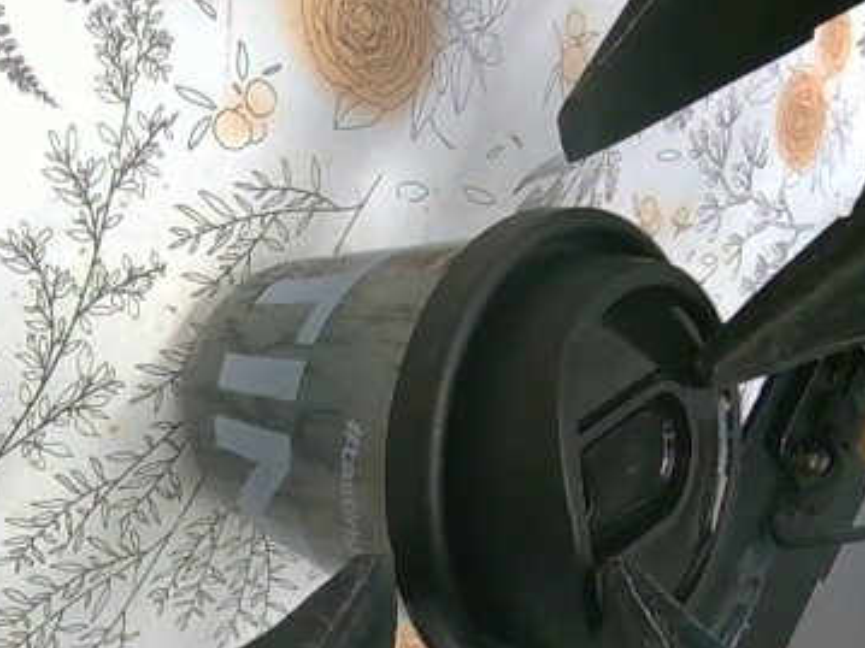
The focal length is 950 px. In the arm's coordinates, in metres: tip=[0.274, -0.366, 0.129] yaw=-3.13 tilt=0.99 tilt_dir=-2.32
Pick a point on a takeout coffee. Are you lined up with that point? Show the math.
Takeout coffee: pixel (475, 458)
Going straight down, the gripper lands at: (497, 580)
Error right in the picture ~ -0.001 m
Error up in the picture ~ 0.019 m
Picture right, in the arm's axes = (cos(yaw), sin(yaw)) = (cos(-3.13), sin(-3.13)) = (-1.000, -0.012)
Picture up, in the arm's axes = (-sin(yaw), cos(yaw)) = (0.012, -1.000)
Move = error right * picture right + error up * picture up = -0.001 * (-1.000, -0.012) + 0.019 * (0.012, -1.000) = (0.001, -0.019) m
New position = tip + move = (0.274, -0.366) + (0.001, -0.019) = (0.275, -0.385) m
Distance to move = sqrt(0.001**2 + (-0.019)**2) = 0.019 m
Lined up (within 0.02 m)? 0.019 < 0.02, so yes
